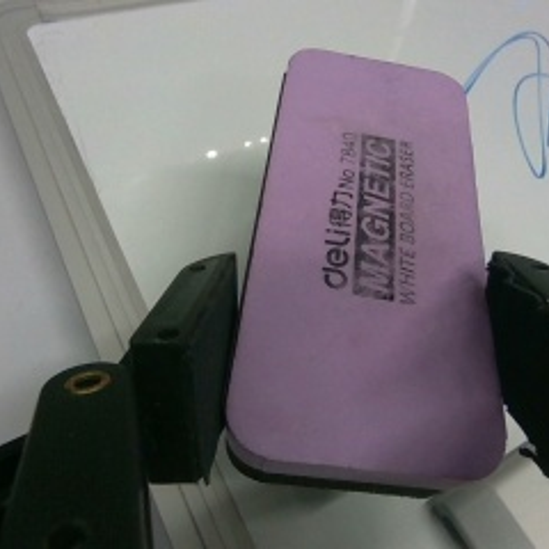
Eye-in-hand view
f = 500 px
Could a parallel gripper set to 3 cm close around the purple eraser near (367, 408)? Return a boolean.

false

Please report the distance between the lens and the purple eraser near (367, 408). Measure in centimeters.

8.3 cm

